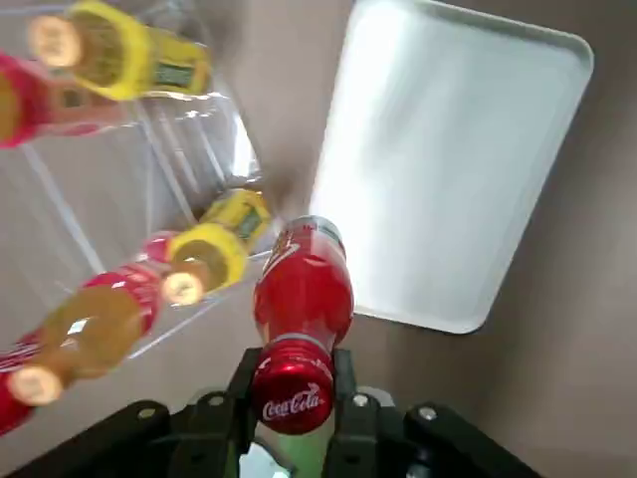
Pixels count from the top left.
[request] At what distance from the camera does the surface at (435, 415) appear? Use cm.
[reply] 10.0 cm.
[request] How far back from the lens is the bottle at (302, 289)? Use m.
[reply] 0.175 m.
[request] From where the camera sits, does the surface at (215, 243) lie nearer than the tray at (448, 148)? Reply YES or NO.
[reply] YES.
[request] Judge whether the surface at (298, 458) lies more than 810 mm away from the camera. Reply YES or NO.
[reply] NO.
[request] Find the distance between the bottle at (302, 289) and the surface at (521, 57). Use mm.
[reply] 401 mm.
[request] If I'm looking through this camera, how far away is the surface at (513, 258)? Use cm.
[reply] 50.1 cm.
